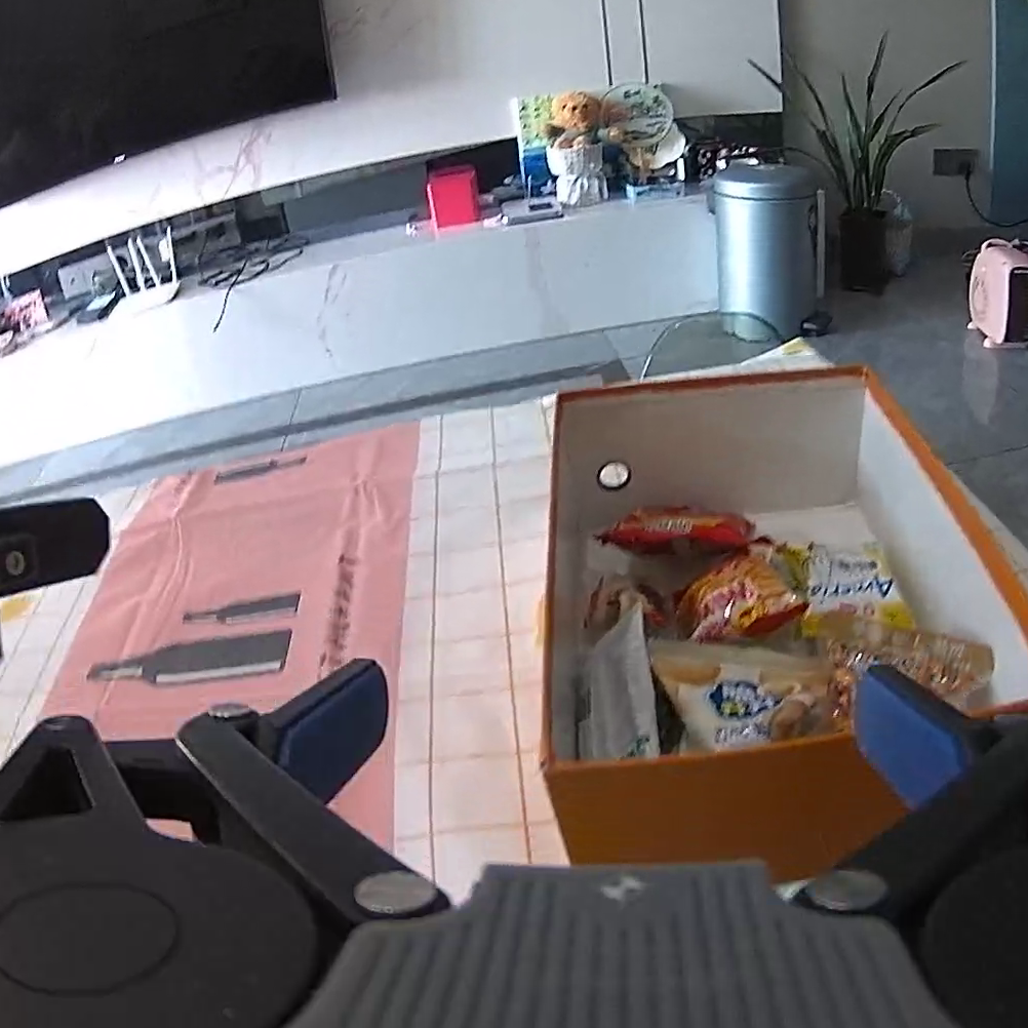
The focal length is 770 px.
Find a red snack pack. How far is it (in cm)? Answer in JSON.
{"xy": [648, 530], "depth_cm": 46.5}
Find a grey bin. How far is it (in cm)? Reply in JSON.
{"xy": [768, 206], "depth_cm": 165.4}
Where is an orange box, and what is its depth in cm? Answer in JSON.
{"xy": [815, 457], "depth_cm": 53.9}
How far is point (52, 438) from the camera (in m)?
1.708
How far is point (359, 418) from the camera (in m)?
1.691
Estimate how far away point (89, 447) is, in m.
1.720
